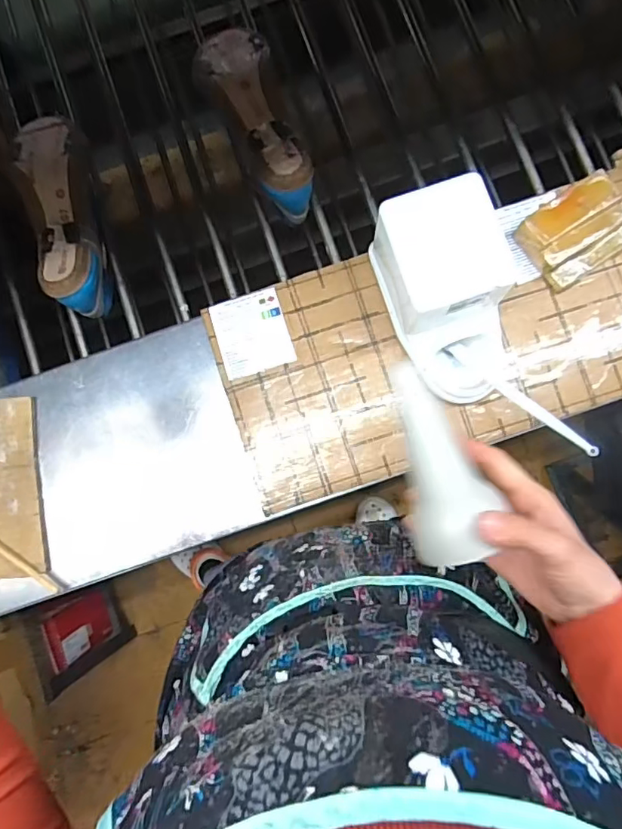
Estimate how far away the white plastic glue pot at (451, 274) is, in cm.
49.5
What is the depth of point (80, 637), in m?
1.099
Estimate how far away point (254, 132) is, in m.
0.574
